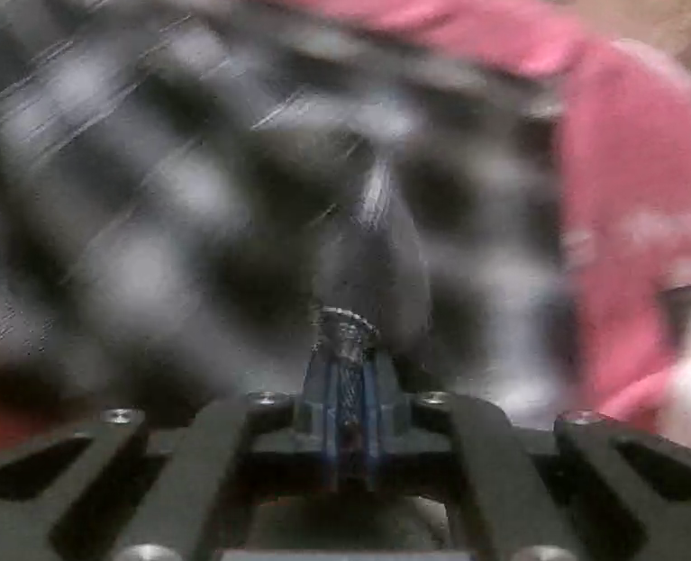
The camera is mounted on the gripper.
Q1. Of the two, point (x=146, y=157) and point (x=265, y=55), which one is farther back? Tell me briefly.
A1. Point (x=265, y=55) is the farther one.

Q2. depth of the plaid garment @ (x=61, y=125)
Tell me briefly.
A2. That's 20.6 cm.

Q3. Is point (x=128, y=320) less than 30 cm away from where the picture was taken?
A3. yes

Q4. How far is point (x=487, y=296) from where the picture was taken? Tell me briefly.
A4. Looks like 25.5 cm.

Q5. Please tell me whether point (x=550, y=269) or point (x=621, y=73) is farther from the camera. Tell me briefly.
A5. Looks like point (x=621, y=73).

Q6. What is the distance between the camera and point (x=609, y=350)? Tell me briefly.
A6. 27.4 cm, roughly.

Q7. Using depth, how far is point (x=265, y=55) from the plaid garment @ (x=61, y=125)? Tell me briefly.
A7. That's roughly 9.3 cm.

